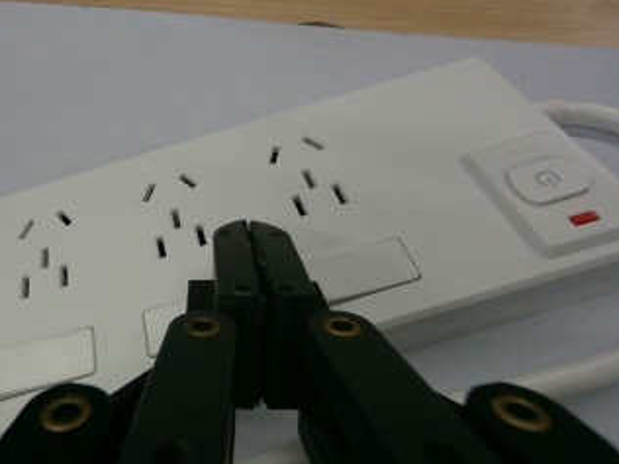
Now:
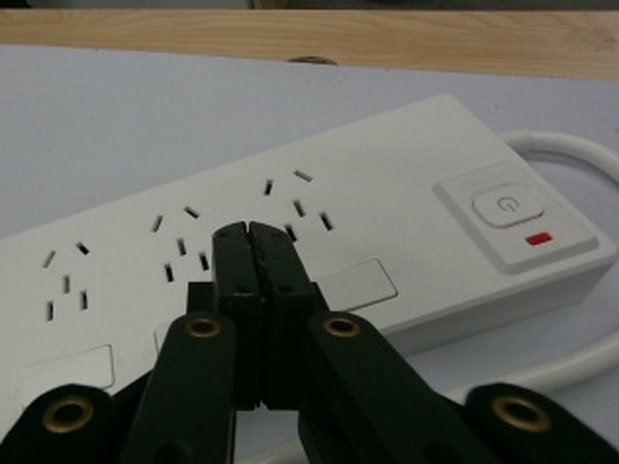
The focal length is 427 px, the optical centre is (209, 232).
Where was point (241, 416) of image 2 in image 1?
[241, 414]
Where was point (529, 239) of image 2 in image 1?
[573, 219]
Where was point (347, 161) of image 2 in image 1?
[363, 128]
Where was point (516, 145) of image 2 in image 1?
[551, 116]
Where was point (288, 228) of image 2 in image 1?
[297, 200]
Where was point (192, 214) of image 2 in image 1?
[189, 183]
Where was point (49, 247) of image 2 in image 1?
[27, 216]
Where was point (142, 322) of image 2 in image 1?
[129, 302]
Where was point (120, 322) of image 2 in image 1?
[105, 301]
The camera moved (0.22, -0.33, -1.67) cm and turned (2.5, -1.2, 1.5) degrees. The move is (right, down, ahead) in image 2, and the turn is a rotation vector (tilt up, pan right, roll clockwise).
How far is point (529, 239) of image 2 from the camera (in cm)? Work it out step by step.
In image 1: (573, 219)
Lens distortion: small
Corrected for the turn = (573, 219) rotated by (-2.5, 1.2, -1.5) degrees = (588, 228)
Disparity in x = 588 − 529 = 59 px
Pixels from centre = 588 − 209 = 379 px
Depth = (focal length × move right − pixels from centre × move ahead) ÷ disparity = (427 × 0.22 − 379 × (-1.67)) ÷ 59 = (93.94 − (-632.93)) ÷ 59 = 726.87 ÷ 59 = 12.3 cm
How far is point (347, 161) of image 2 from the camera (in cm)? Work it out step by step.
In image 1: (363, 128)
Lens distortion: small
Corrected for the turn = (363, 128) rotated by (-2.5, 1.2, -1.5) degrees = (369, 143)
Disparity in x = 369 − 347 = 22 px
Pixels from centre = 369 − 209 = 160 px
Depth = (focal length × move right − pixels from centre × move ahead) ÷ disparity = (427 × 0.22 − 160 × (-1.67)) ÷ 22 = (93.94 − (-267.2)) ÷ 22 = 361.14 ÷ 22 = 16.4 cm
